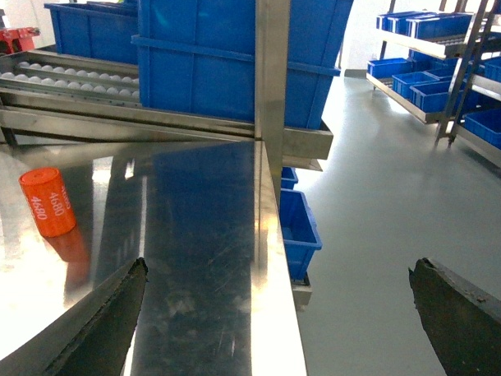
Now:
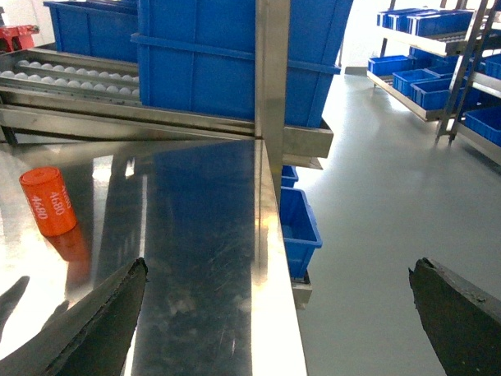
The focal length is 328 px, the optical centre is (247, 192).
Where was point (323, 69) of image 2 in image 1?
[322, 71]
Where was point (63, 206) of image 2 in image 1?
[63, 207]
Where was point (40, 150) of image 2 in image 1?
[40, 152]
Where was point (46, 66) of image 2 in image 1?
[46, 67]
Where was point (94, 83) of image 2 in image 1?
[94, 85]
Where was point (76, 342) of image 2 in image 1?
on the gripper
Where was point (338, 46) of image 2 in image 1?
[338, 48]
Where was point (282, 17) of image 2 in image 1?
[281, 19]
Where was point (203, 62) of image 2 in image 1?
[203, 63]
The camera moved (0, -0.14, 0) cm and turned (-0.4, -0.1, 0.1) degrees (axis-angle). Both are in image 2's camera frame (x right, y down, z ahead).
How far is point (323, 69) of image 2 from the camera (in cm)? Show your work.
Same point in image 1: (322, 71)
Lens distortion: small
Corrected for the turn = (322, 71) rotated by (0.4, 0.1, -0.1) degrees = (323, 68)
Disparity in y = 68 - 69 = -1 px, too small to triangulate
Depth ≈ 74.7 cm
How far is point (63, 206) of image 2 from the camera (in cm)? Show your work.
Same point in image 1: (63, 207)
Lens distortion: small
Corrected for the turn = (63, 207) rotated by (0.4, 0.1, -0.1) degrees = (64, 205)
Disparity in x = 64 - 63 = 1 px, too small to triangulate
Depth ≈ 43.7 cm
